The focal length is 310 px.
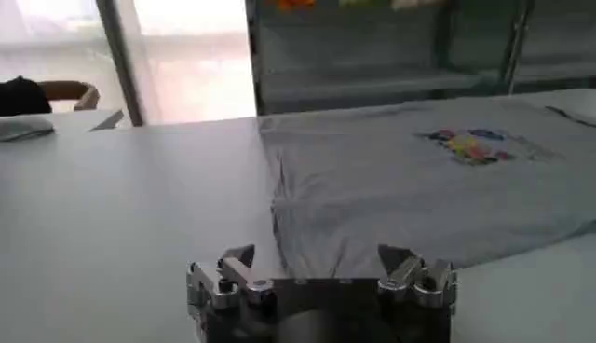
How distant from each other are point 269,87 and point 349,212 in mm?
1028

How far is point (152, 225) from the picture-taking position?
1.070 ft

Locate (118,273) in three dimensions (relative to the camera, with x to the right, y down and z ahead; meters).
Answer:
(-0.156, 0.085, 0.264)

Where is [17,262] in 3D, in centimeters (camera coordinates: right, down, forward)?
(-26.2, 8.1, 28.4)

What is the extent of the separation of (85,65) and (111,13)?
317mm

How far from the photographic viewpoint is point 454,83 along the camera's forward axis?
1266 millimetres

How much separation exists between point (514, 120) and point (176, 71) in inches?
62.27

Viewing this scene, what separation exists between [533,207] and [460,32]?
1.405m

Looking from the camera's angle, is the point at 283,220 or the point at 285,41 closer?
the point at 283,220

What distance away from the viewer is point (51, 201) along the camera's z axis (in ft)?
1.255

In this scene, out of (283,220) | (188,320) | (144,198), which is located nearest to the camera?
(188,320)

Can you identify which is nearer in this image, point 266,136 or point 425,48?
point 266,136

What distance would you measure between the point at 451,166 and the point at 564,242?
16.2 centimetres

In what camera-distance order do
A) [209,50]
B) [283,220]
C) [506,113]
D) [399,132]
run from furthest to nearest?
[209,50] → [506,113] → [399,132] → [283,220]

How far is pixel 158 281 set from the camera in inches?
9.93

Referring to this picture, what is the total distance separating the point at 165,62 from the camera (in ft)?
5.345

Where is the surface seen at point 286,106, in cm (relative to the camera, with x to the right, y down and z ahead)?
(-6.3, -34.5, 154.8)

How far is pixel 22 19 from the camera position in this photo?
1502mm

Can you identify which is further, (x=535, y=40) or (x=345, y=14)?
(x=535, y=40)

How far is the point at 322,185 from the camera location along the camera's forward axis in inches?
15.02

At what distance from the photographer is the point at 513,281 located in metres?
0.236

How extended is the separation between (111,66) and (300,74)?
3.387 feet

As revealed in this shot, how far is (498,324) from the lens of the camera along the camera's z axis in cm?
20.4
